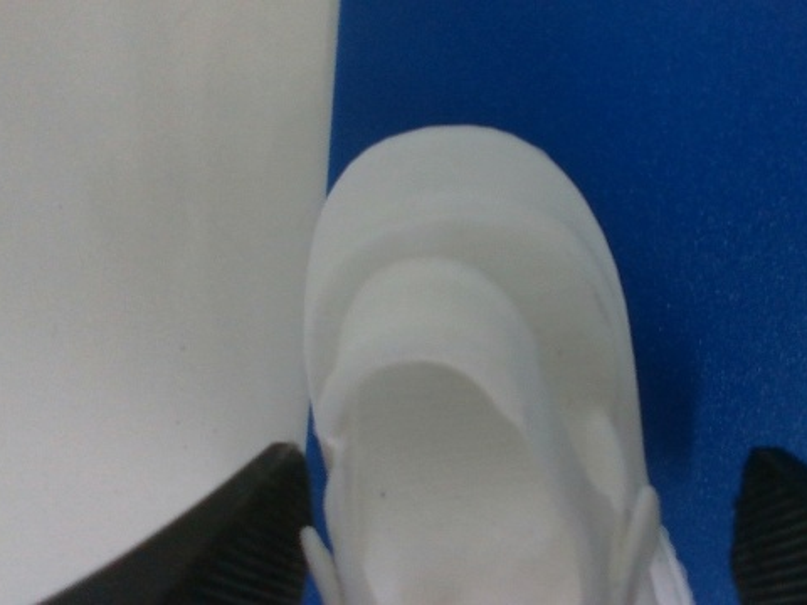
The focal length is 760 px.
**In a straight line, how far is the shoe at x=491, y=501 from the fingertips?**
7 mm

